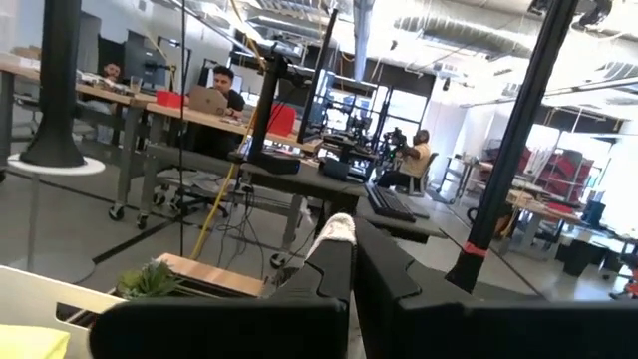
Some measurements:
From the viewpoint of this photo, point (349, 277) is 6.9 centimeters away.
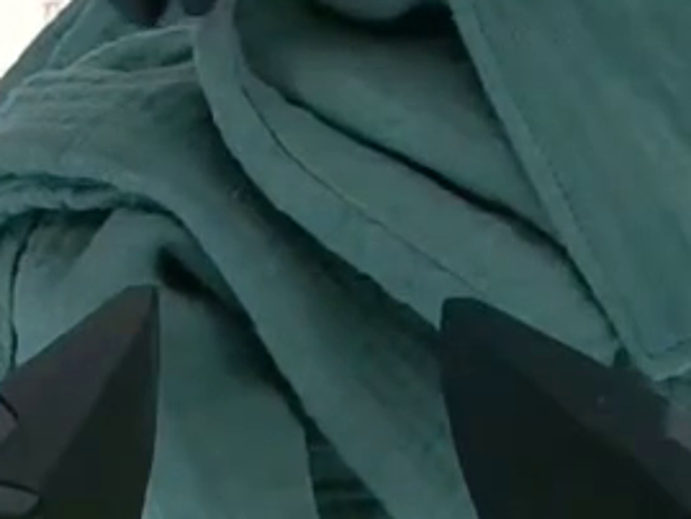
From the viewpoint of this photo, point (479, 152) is 14.7 centimeters away.
